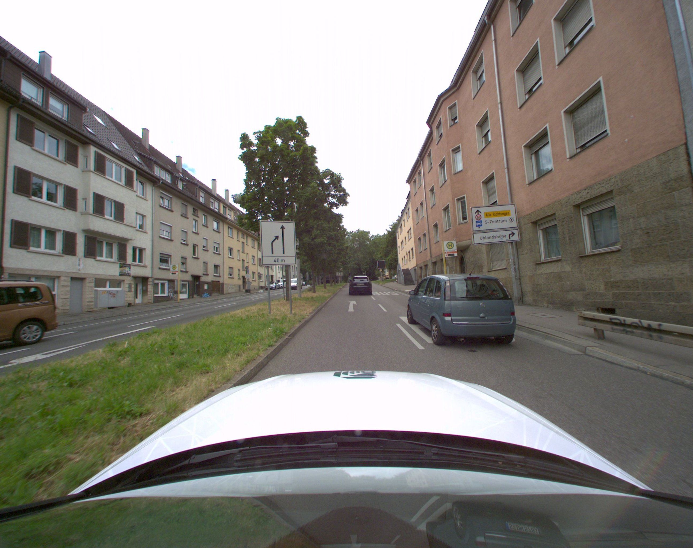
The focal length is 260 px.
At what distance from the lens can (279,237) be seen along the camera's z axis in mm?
9581

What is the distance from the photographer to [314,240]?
21.4 meters

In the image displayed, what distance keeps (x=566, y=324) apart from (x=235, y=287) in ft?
132

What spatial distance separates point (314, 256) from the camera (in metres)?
22.3

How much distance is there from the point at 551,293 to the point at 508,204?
3.76m

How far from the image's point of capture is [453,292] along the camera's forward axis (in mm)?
5145

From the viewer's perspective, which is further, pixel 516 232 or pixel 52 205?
pixel 52 205

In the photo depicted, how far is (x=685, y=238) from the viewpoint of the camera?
530 cm

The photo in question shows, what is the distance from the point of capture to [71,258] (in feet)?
54.7

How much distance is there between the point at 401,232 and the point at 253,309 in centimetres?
3580

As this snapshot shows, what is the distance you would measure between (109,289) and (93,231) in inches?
173

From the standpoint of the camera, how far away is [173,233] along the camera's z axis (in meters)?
26.4

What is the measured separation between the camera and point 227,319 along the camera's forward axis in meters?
8.38

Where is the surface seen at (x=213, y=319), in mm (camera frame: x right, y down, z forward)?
(-4360, 1467, 8193)

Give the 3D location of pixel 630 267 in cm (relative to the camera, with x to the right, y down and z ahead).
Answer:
(688, -13, 638)

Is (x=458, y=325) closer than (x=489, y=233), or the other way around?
(x=458, y=325)

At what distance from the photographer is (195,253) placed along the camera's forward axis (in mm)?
30247

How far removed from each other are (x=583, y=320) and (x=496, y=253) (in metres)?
7.76

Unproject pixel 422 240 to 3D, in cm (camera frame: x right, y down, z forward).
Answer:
(686, -310, 2516)

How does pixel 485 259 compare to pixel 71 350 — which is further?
pixel 485 259

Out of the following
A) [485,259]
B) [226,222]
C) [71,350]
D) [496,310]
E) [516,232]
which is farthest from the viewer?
[226,222]

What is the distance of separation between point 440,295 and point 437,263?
1614 cm

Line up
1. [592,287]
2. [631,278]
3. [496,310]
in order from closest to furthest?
[496,310], [631,278], [592,287]
